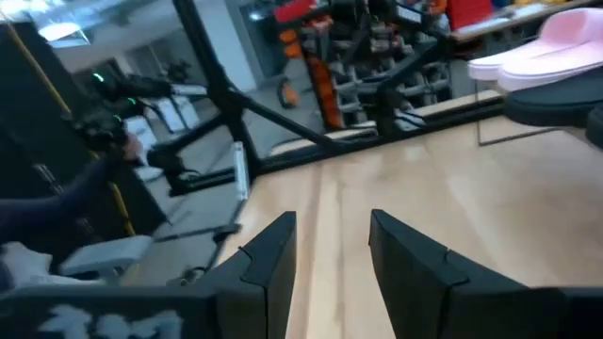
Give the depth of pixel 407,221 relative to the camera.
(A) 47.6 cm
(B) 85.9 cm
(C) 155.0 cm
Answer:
(A) 47.6 cm
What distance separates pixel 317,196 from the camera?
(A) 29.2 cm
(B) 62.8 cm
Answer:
(B) 62.8 cm
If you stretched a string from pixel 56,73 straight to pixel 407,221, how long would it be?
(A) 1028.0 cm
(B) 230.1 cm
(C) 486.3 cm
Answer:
(B) 230.1 cm
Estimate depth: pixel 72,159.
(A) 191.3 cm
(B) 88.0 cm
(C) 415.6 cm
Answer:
(A) 191.3 cm
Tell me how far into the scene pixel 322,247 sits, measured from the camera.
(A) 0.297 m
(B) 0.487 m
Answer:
(B) 0.487 m
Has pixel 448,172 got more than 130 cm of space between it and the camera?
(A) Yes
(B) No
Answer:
(B) No
